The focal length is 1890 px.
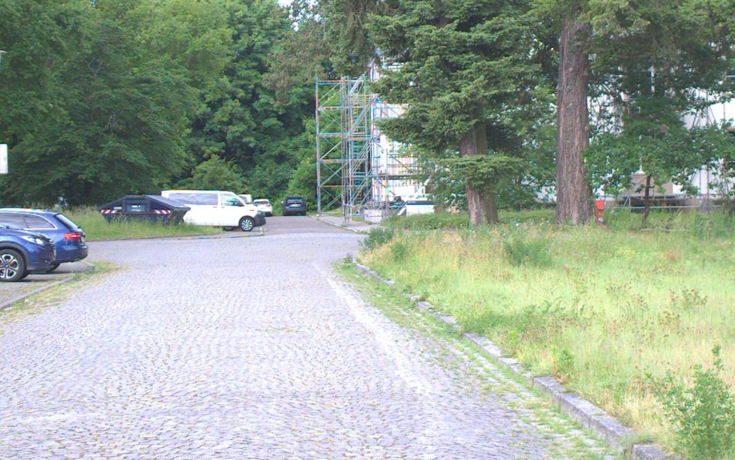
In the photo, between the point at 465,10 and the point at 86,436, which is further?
the point at 465,10

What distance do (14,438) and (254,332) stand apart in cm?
933

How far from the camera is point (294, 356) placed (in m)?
18.1

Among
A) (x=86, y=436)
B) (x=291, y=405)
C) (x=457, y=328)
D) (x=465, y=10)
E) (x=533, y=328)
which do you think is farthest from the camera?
(x=465, y=10)

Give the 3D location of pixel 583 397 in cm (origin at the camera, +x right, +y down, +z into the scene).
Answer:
(161, 124, 1412)

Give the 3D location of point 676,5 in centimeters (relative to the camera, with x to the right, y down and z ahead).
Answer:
(713, -512, 4362)

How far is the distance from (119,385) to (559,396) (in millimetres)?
3658

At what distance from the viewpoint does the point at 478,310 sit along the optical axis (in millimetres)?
22983

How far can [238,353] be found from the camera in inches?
723

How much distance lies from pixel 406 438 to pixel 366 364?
5.15 m

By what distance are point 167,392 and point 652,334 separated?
5.38 metres

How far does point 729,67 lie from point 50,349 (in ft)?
102

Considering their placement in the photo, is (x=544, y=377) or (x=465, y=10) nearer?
(x=544, y=377)

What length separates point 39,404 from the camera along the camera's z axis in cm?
1443

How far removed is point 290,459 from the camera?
36.3 feet

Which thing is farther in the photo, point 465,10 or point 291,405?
point 465,10

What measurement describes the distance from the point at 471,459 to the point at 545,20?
126 feet

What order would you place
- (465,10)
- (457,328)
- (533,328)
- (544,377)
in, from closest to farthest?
1. (544,377)
2. (533,328)
3. (457,328)
4. (465,10)

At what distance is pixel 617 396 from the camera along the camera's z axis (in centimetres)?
1344

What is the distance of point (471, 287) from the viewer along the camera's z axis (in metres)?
27.1

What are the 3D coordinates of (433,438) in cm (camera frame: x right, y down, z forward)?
(43, 134, 1227)

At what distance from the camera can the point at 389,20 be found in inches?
1914

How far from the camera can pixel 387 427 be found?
42.3 ft
